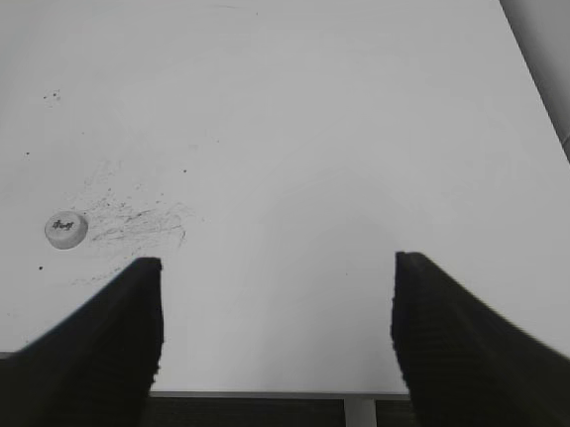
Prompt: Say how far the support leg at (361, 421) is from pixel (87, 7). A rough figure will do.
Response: 840 millimeters

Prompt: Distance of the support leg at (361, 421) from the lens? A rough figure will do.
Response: 957 millimeters

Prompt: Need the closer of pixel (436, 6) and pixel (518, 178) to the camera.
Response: pixel (518, 178)

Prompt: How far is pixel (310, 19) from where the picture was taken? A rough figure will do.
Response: 563 millimeters

